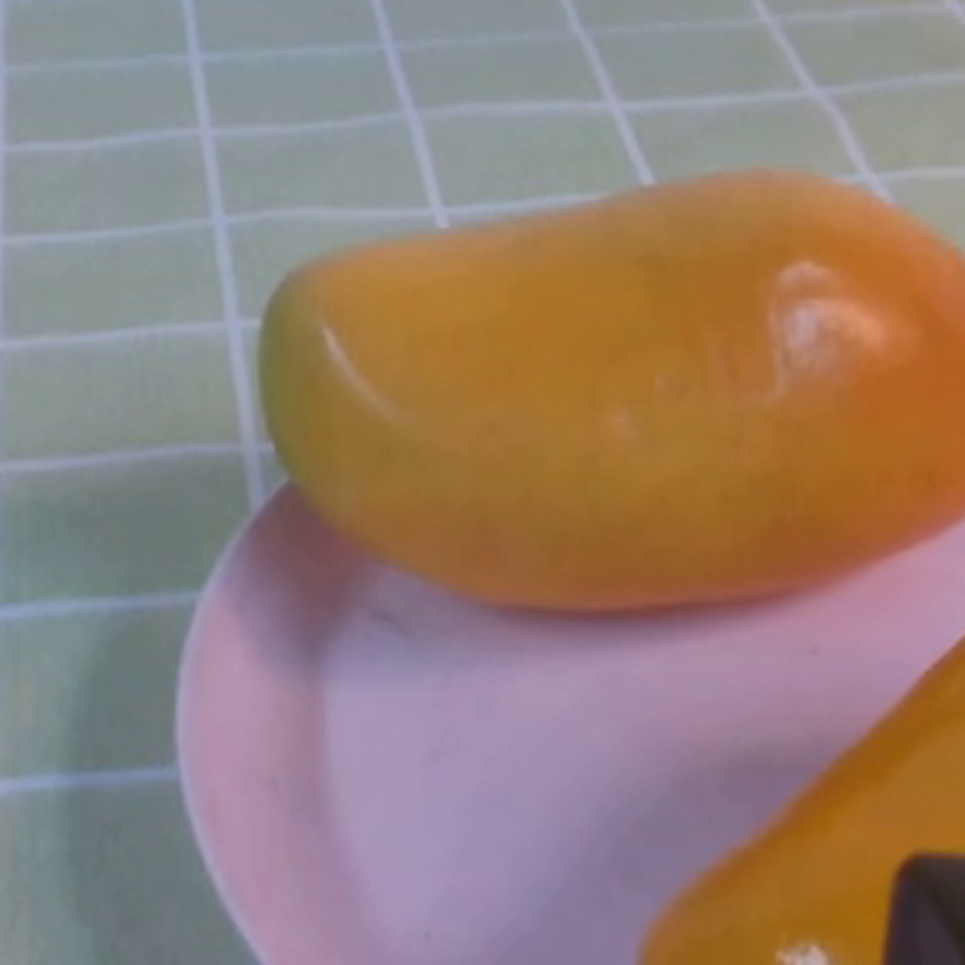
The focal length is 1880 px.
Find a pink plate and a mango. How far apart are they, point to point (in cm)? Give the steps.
Pink plate: pixel (454, 797), depth ≈ 27.9 cm
Mango: pixel (738, 382), depth ≈ 26.5 cm
Difference in the image plane ≈ 7.1 cm
Depth difference = 27.9 − 26.5 = 1.4 cm
Straight-line distance = √(difference in the image plane² + depth difference²) = √(7.1² + 1.4²) = 7.2 cm
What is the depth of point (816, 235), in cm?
27.1
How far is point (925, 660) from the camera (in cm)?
29.7
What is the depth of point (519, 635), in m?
0.304
